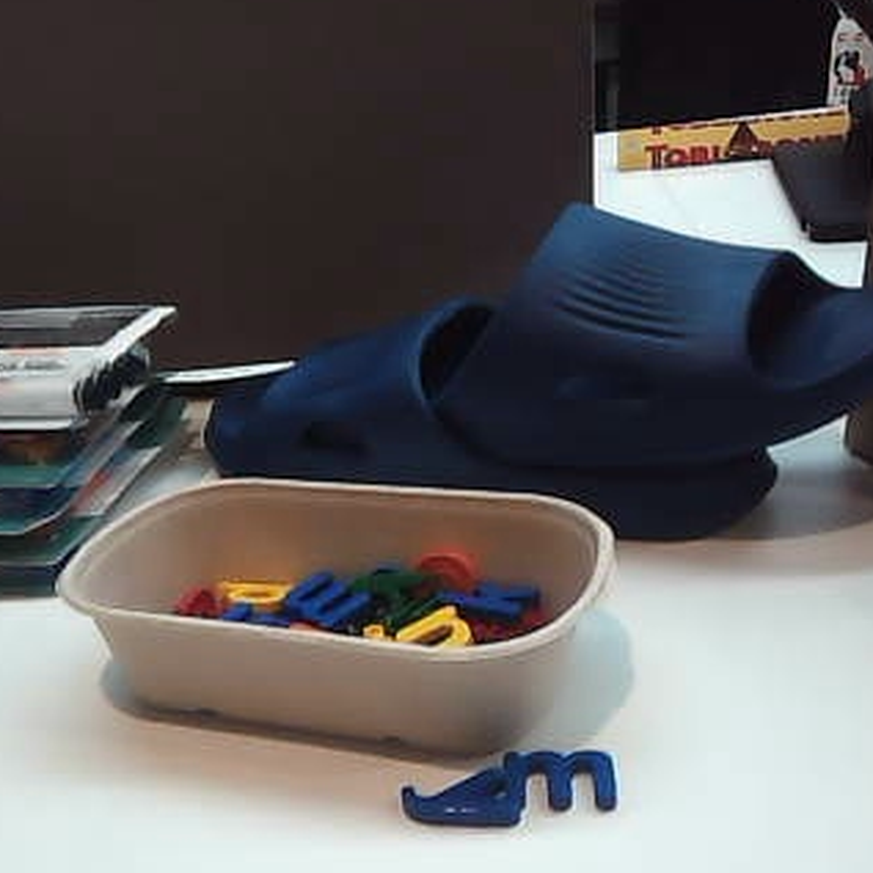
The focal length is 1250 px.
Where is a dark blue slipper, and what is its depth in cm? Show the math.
Location: (640, 345)
Opposite edges: (654, 461), (705, 241)
Apparent size = √((705 − 654)² + (461 − 241)²) = 226 px
Real size ≈ 9.5 cm
Distance = focal length × real size / apparent size = 1250 × 9.5 / 226 = 52.5 cm
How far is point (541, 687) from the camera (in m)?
0.390
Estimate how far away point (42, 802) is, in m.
0.409
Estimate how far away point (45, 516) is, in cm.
54.6
